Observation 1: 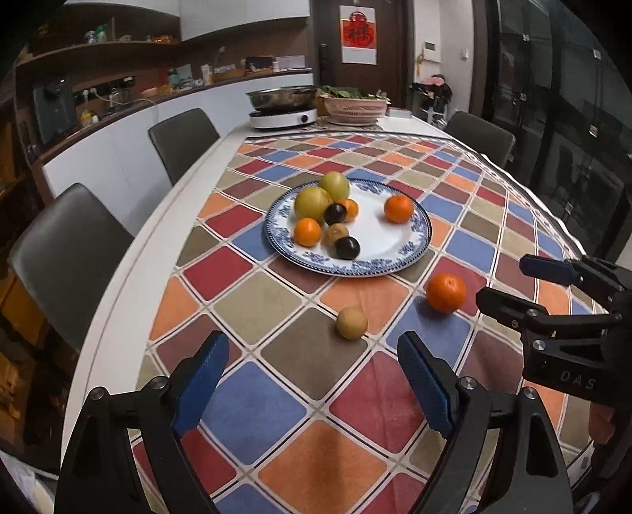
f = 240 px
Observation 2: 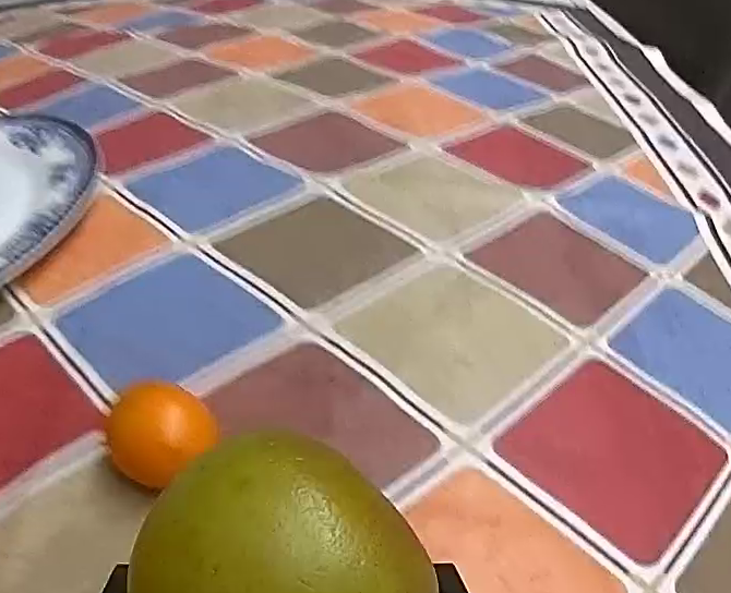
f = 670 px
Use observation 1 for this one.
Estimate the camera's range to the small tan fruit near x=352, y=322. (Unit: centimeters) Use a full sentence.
The small tan fruit near x=352, y=322 lies at roughly 18.7 cm from the camera.
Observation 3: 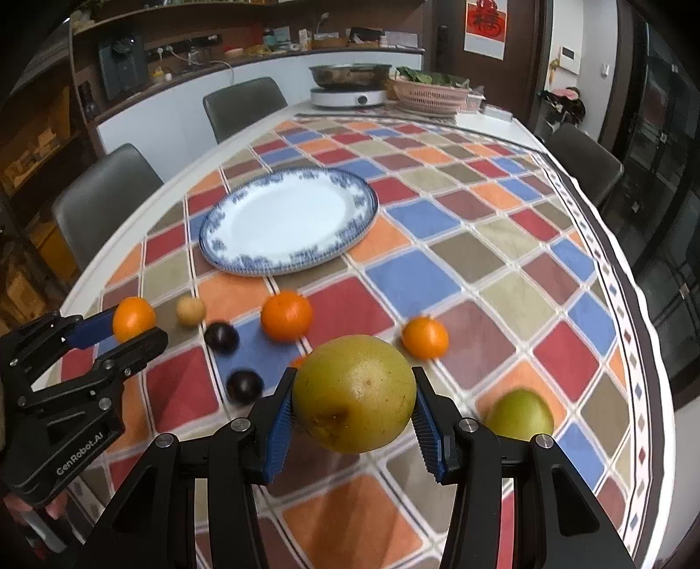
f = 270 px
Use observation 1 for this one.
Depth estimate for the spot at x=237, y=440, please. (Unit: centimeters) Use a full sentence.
The photo places the spot at x=237, y=440 at a depth of 14.0 cm.
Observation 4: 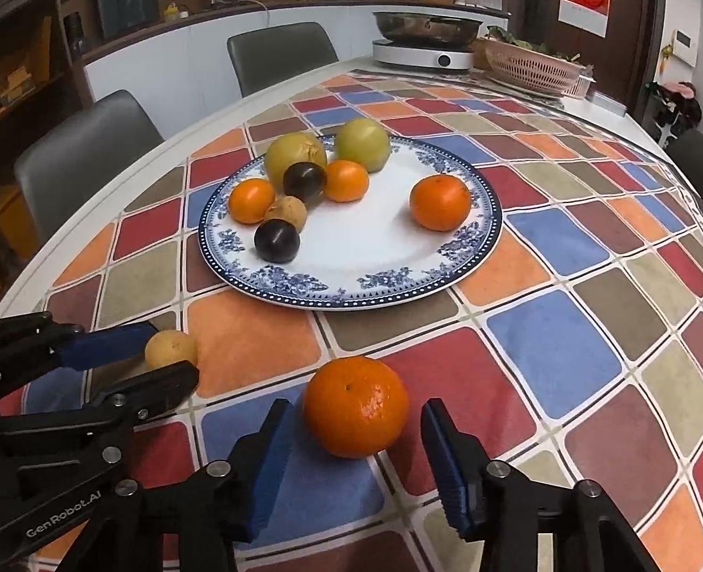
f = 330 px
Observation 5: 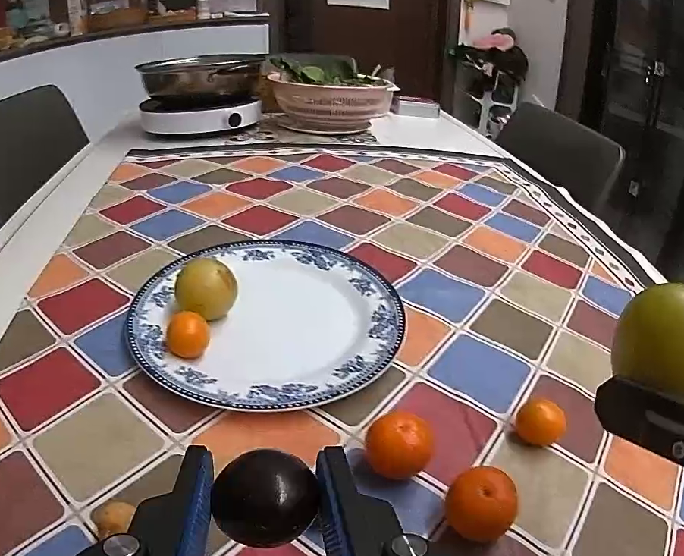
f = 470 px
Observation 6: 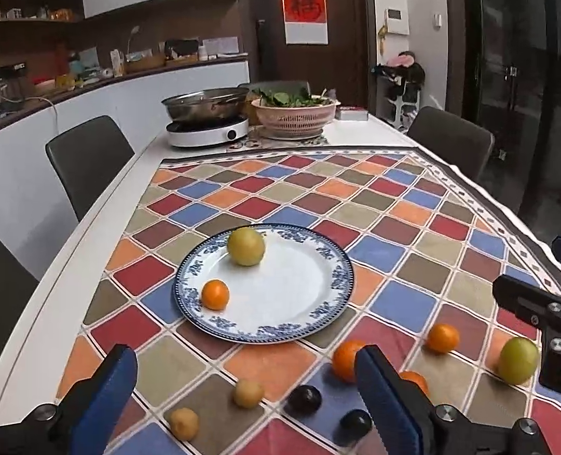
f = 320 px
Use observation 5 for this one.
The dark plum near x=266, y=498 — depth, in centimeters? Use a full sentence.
The dark plum near x=266, y=498 appears at a camera distance of 9.2 cm.
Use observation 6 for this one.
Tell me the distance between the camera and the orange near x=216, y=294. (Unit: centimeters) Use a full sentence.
Relative to the camera, the orange near x=216, y=294 sits at a depth of 33.0 cm.
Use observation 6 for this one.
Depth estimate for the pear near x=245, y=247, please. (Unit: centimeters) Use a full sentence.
By my estimate, the pear near x=245, y=247 is 39.1 cm from the camera.
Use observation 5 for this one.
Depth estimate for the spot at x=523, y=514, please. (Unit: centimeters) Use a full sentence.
The distance from the camera to the spot at x=523, y=514 is 23.2 cm.
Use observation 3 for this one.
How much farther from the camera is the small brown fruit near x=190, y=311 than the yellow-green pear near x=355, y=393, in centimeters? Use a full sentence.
The range offset of the small brown fruit near x=190, y=311 beyond the yellow-green pear near x=355, y=393 is 12.4 cm.
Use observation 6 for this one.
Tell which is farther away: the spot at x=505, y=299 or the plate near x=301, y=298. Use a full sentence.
Seen from the camera, of the spot at x=505, y=299 and the plate near x=301, y=298 the further one is the plate near x=301, y=298.
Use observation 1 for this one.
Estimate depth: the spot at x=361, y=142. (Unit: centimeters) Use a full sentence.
By my estimate, the spot at x=361, y=142 is 58.3 cm from the camera.
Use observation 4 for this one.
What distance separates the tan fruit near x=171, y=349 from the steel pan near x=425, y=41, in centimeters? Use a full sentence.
Taking depth into account, the tan fruit near x=171, y=349 and the steel pan near x=425, y=41 are 75.8 cm apart.
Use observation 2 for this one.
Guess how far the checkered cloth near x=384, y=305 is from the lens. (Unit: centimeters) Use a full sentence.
The camera sees the checkered cloth near x=384, y=305 at a depth of 25.8 cm.
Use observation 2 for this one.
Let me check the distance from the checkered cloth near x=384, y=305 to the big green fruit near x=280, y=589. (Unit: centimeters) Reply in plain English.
Straight-line distance, the checkered cloth near x=384, y=305 to the big green fruit near x=280, y=589: 18.2 cm.
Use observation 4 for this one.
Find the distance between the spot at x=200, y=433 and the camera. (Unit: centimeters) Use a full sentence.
From where the picture was taken, the spot at x=200, y=433 is about 12.9 cm away.
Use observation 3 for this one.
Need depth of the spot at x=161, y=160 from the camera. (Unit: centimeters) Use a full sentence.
The spot at x=161, y=160 appears at a camera distance of 76.2 cm.
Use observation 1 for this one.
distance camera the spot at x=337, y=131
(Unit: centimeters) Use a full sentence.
The spot at x=337, y=131 lies at roughly 67.5 cm from the camera.
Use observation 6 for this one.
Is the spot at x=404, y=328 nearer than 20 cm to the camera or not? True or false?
False
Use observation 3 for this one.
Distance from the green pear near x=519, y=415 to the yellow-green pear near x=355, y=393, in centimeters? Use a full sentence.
Measured point to point, the yellow-green pear near x=355, y=393 and the green pear near x=519, y=415 are 11.2 cm apart.
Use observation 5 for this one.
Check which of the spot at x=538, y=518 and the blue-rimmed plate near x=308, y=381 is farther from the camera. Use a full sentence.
Of the two, the spot at x=538, y=518 and the blue-rimmed plate near x=308, y=381, the farther is the blue-rimmed plate near x=308, y=381.
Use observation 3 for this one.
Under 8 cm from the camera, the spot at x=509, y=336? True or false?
False
